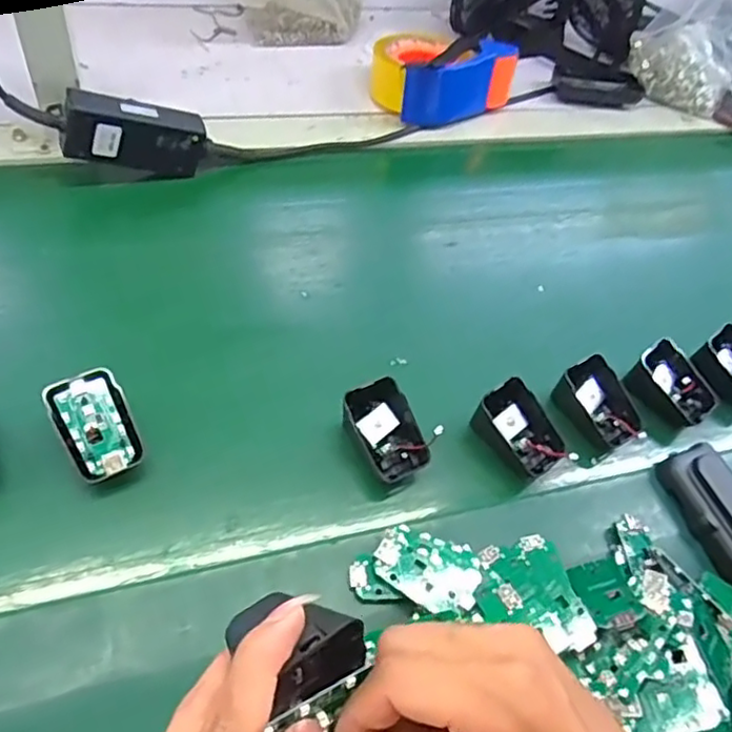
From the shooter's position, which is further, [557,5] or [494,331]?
[557,5]

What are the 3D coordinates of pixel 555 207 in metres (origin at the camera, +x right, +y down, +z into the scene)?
(0.197, -0.164, 0.676)

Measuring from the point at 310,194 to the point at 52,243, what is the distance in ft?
0.764

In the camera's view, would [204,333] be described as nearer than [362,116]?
Yes

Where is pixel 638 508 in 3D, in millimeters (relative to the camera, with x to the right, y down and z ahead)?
(198, 103, 473)

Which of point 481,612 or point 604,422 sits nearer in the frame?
point 481,612

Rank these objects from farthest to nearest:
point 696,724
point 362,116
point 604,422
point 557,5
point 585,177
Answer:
point 557,5 → point 585,177 → point 362,116 → point 604,422 → point 696,724

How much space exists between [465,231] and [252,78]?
30.5 centimetres

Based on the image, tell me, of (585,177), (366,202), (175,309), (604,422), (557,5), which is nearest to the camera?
(604,422)

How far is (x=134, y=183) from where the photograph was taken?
0.624 m

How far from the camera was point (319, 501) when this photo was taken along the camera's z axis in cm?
54.3

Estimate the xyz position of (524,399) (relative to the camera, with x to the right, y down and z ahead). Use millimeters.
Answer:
(118, 25, 485)

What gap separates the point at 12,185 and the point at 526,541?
0.527m

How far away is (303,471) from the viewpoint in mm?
547

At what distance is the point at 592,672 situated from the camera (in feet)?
1.269

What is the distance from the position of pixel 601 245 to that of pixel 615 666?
0.391 m

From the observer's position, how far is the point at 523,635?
0.760ft

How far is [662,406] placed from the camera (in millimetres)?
518

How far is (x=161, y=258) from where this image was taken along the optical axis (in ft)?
1.893

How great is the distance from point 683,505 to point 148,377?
0.422 meters

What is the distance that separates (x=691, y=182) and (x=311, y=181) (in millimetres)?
487

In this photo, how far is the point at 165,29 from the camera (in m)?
0.741

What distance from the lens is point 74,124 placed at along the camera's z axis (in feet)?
1.763
